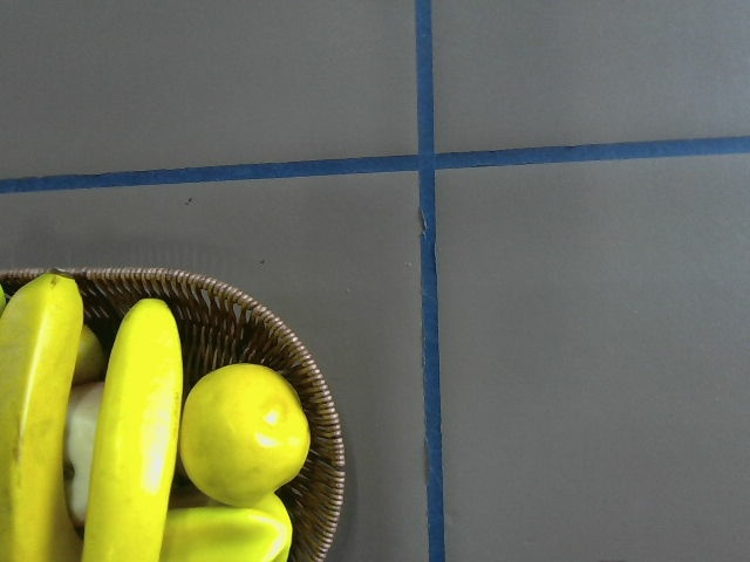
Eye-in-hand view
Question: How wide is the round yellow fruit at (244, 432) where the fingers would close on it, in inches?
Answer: 2.7 inches

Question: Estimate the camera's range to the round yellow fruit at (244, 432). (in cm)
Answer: 28.3 centimeters

